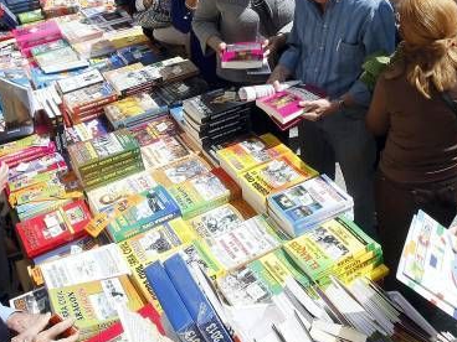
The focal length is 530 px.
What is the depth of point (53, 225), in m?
2.350
